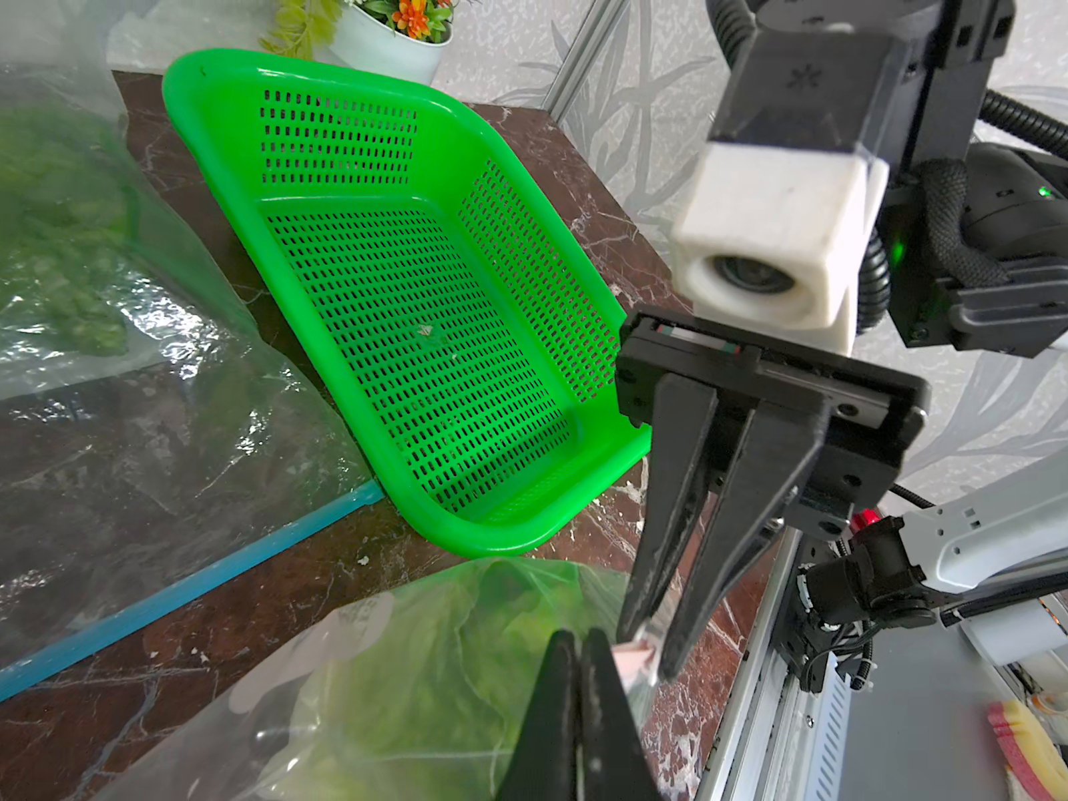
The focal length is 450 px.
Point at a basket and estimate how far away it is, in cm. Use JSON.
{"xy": [397, 332], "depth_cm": 38.6}
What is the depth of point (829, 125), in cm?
8.0
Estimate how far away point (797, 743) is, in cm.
42.2
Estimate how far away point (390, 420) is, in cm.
34.5
